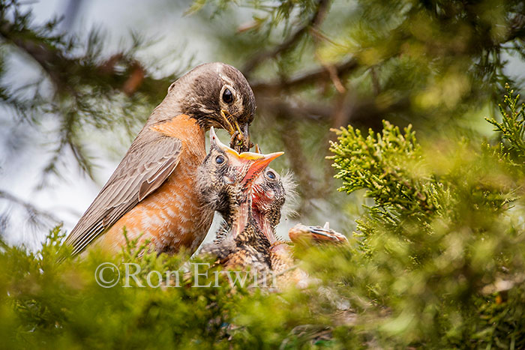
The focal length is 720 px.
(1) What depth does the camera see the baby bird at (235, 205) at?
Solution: It's roughly 0.368 m from the lens.
